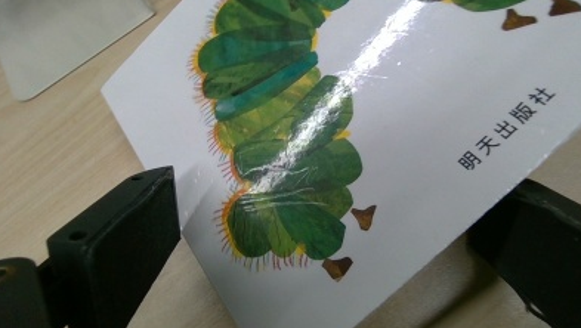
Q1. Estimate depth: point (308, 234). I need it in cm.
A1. 7.8 cm

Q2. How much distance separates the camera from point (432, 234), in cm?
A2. 7.4 cm

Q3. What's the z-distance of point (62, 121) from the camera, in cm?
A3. 14.2 cm

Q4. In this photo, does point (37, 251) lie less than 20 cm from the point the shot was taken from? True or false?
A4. true

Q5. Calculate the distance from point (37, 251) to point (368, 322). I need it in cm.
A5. 11.5 cm

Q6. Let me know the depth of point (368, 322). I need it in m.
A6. 0.087 m

